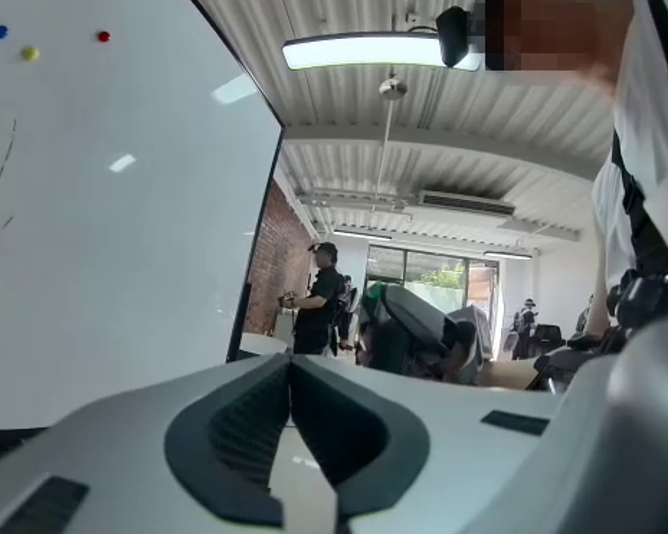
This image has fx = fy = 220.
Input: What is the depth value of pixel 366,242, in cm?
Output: 478.8 cm.
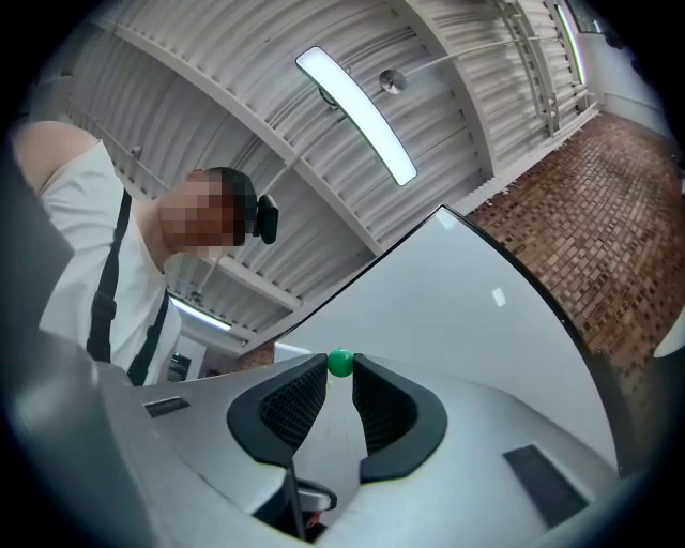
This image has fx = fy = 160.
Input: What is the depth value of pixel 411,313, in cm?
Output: 43.1 cm.
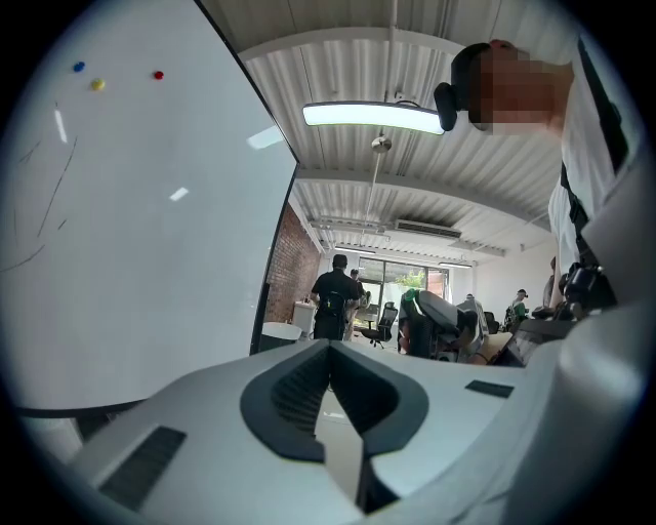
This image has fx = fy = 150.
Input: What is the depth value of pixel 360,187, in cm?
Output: 259.2 cm.
